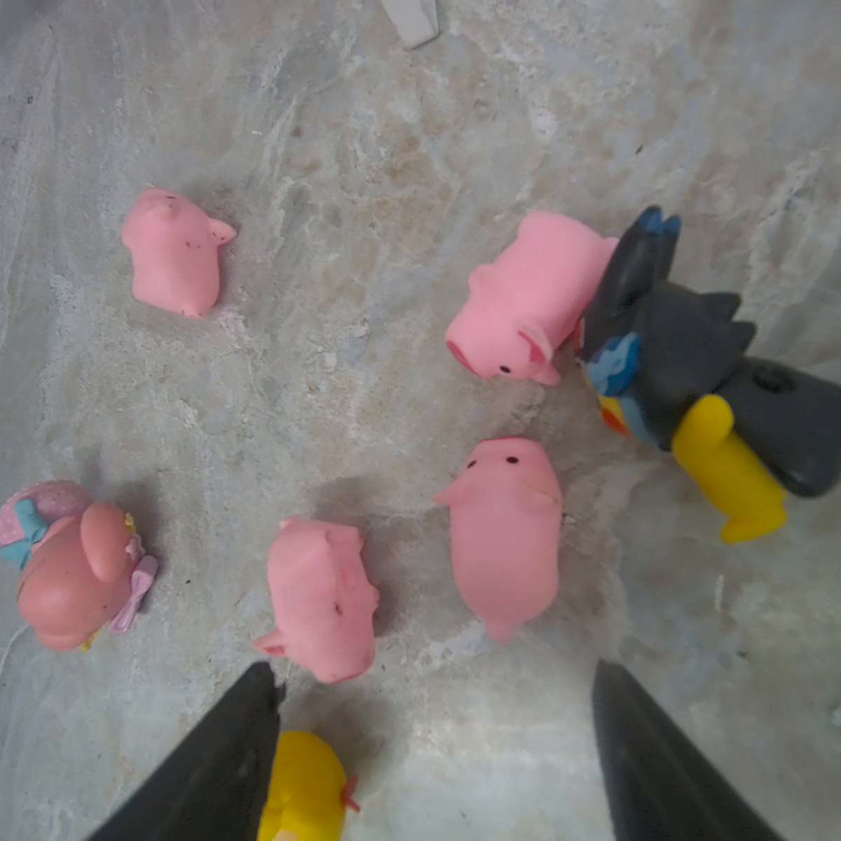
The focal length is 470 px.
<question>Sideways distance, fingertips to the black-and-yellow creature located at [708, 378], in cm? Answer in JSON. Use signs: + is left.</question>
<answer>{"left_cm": -5}</answer>
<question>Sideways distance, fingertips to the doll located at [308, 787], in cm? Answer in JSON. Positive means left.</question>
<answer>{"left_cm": 4}</answer>
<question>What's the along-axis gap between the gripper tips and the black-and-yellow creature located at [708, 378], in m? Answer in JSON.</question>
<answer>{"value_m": 0.03}</answer>
